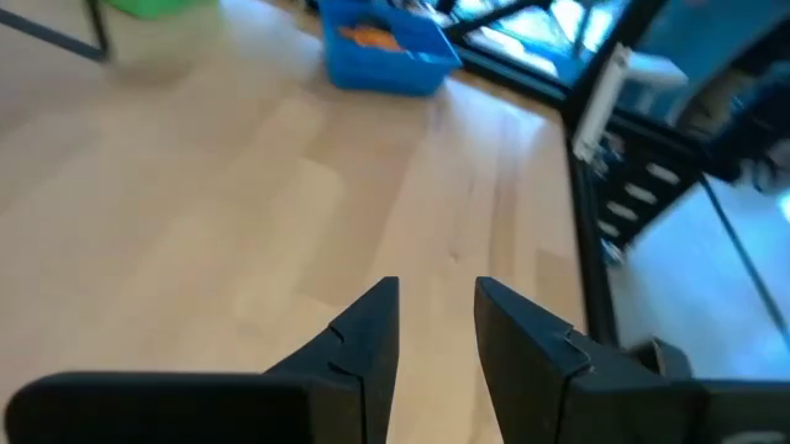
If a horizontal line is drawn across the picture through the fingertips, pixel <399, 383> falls below it.
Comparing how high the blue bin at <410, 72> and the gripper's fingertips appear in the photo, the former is higher.
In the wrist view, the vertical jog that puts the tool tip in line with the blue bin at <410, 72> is 65 mm up.
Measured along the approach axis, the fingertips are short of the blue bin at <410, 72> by 390 mm.
